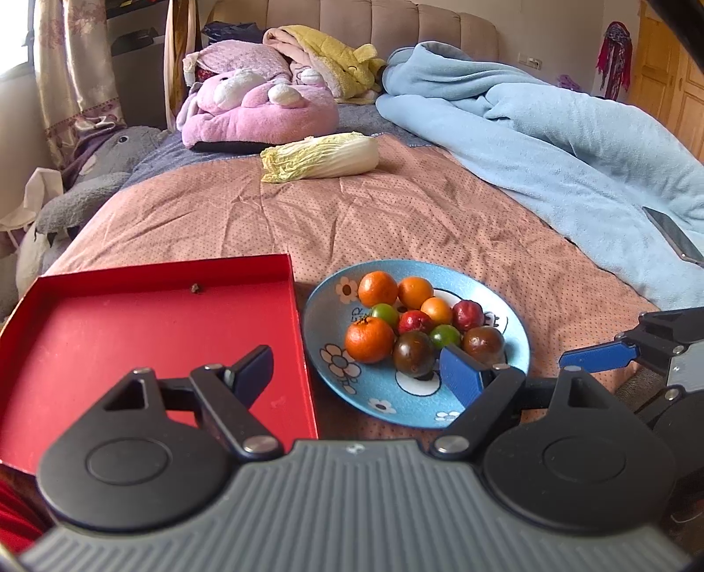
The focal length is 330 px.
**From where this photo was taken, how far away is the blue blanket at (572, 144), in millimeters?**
506 millimeters

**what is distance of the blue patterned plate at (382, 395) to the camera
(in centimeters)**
24.2 centimeters

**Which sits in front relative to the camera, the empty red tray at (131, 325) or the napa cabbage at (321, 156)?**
The empty red tray

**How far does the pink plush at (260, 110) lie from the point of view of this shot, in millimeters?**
590 millimeters

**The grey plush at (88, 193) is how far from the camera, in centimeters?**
67.2 centimeters

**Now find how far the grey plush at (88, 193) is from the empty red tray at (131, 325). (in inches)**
28.6 inches

